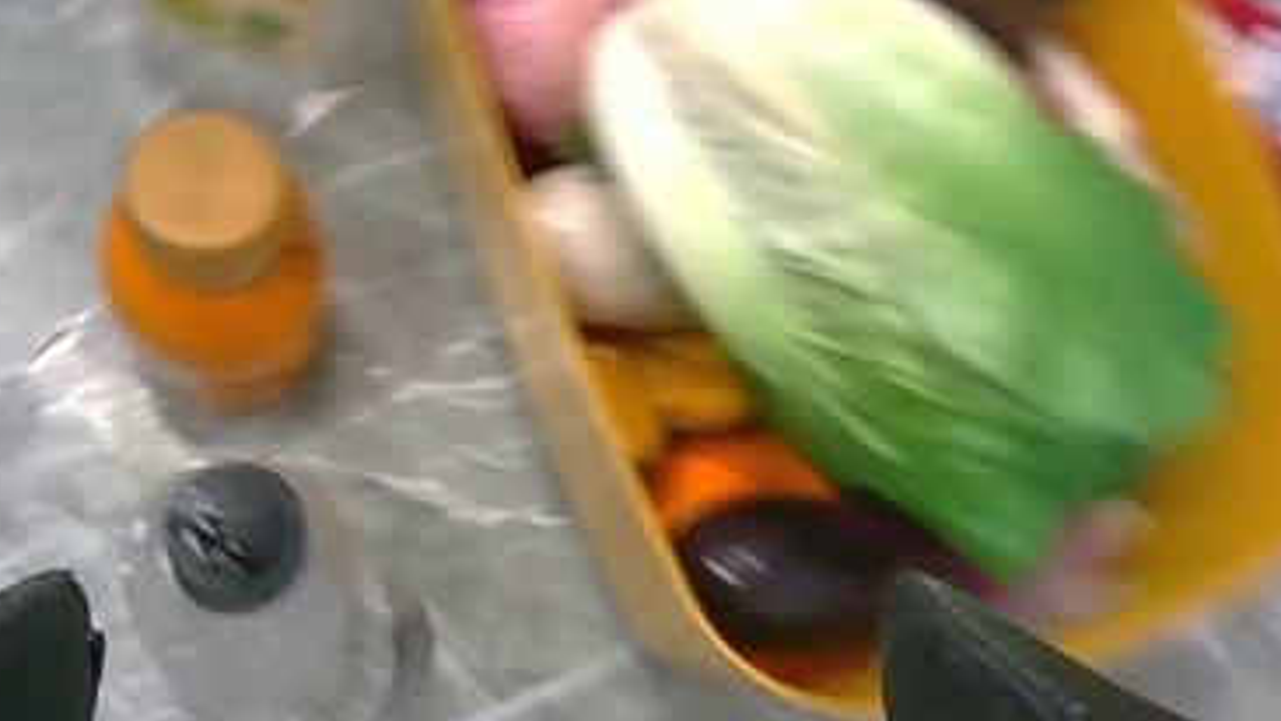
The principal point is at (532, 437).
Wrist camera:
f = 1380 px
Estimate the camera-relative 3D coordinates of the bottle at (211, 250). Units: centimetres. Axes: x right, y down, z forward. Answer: [-7.7, -4.5, 33.3]
